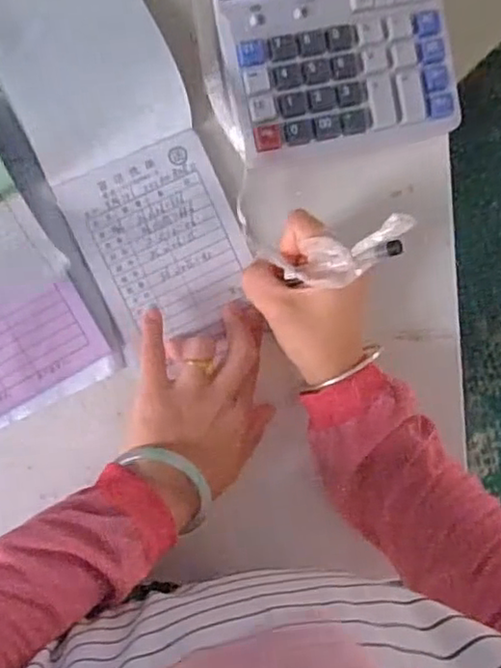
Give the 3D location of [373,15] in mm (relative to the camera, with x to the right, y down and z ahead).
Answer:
(80, -208, 464)

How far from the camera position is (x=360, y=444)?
15.91 inches

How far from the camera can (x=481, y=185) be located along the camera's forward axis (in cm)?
141.6

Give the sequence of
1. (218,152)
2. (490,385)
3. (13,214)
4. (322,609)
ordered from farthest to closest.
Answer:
(490,385)
(218,152)
(13,214)
(322,609)

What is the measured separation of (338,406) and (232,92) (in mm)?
222

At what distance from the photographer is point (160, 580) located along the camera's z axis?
16.65 inches

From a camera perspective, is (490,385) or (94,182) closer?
(94,182)

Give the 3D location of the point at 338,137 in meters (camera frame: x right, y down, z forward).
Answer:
(0.058, -0.130, 0.459)

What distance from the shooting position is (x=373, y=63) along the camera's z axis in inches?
18.19

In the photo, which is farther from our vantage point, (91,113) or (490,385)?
(490,385)

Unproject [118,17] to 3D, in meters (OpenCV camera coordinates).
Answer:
(-0.087, -0.201, 0.438)

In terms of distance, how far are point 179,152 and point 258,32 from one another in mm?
92

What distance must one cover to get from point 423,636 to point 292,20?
0.389 metres

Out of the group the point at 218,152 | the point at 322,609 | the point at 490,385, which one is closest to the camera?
the point at 322,609

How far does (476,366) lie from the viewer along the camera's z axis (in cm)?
143.9

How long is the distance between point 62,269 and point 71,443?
11.8 centimetres

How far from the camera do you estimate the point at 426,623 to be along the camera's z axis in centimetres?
29.0

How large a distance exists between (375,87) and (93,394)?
28.3cm

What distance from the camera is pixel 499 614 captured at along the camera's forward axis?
0.366 meters

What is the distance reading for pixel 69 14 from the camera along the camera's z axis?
17.03 inches

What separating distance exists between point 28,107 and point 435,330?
0.321 m

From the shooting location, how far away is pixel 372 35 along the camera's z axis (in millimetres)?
463

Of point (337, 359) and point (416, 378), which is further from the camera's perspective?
point (416, 378)
